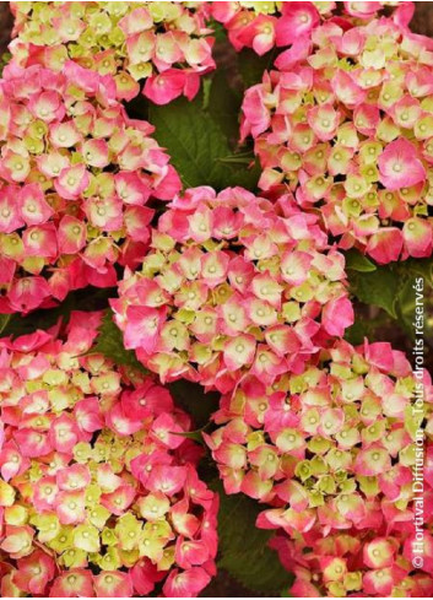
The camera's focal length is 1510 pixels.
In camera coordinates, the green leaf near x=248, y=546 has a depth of 1.021 m.
